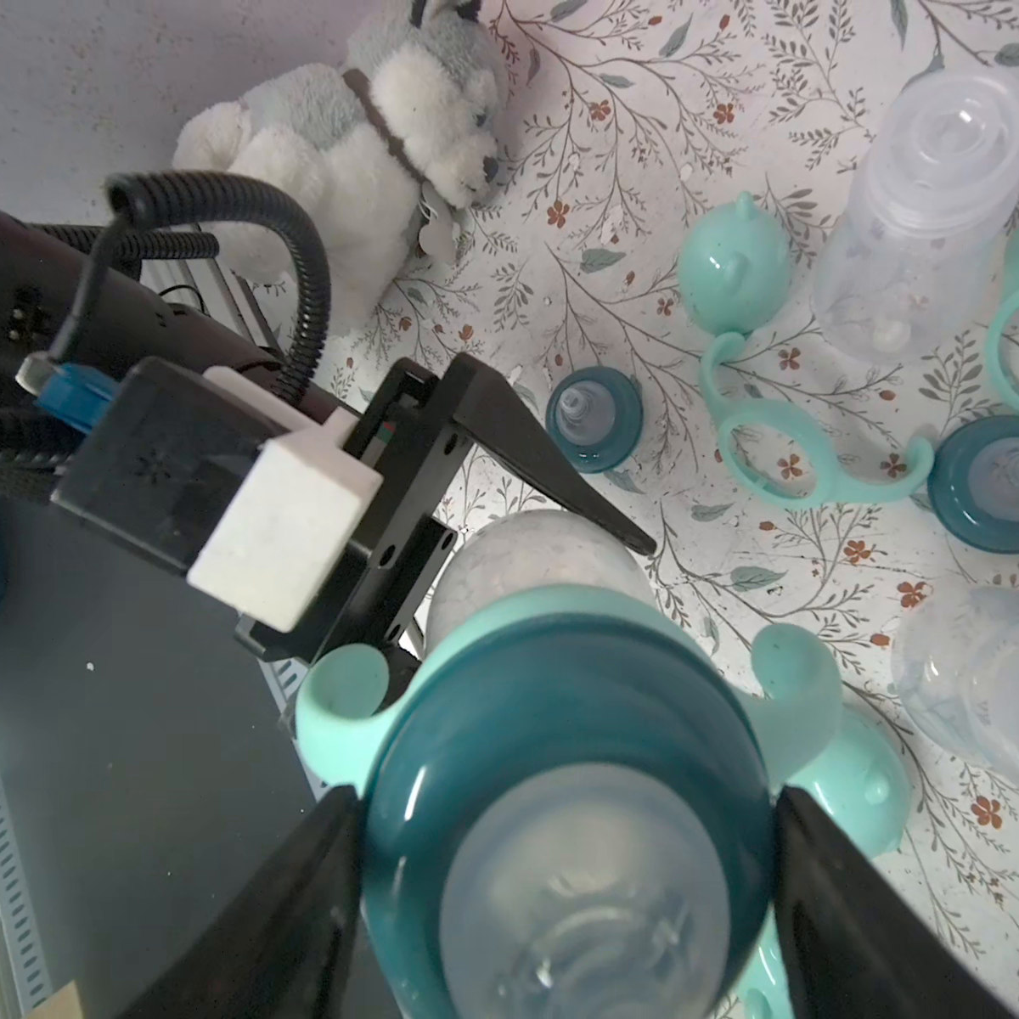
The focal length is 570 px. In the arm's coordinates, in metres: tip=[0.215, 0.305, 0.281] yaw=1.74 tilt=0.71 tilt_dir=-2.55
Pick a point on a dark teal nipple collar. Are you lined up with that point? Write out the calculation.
Dark teal nipple collar: at (567, 777)
Going straight down, the gripper lands at: (571, 824)
Offset right in the picture ≈ 0.007 m
Offset up in the picture ≈ 0.013 m
Picture right, in the arm's axes = (cos(yaw), sin(yaw)) = (cos(1.74), sin(1.74)) = (-0.168, 0.986)
Picture up, in the arm's axes = (-sin(yaw), cos(yaw)) = (-0.986, -0.168)
Move = offset right * picture right + offset up * picture up = 0.007 * (-0.168, 0.986) + 0.013 * (-0.986, -0.168) = (-0.014, 0.005) m
Goal = tip + move = (0.215, 0.305) + (-0.014, 0.005) = (0.201, 0.310) m
Distance to move = sqrt((-0.014)^2 + 0.005^2) = 0.015 m
Lined up (within 0.02 m)? 0.015 < 0.02, so yes
